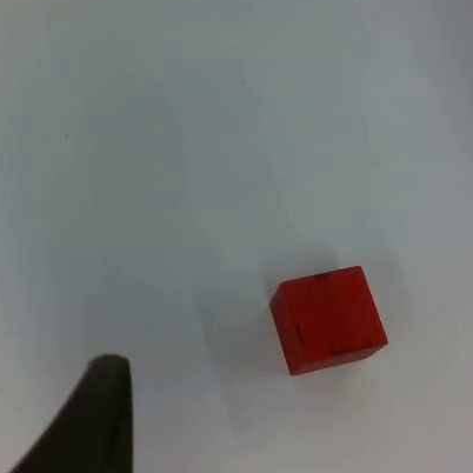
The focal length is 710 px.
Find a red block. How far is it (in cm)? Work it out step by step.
Location: (328, 320)
Edges: (278, 333), (375, 304)
Apparent size = √((375 − 278)² + (333 − 304)²) = 101 px
Physical size ≈ 6.2 cm
Distance = focal length × physical size ÷ apparent size = 710 × 6.2 ÷ 101 = 43.6 cm
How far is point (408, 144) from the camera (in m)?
0.51
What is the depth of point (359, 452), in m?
0.43
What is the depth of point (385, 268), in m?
0.48
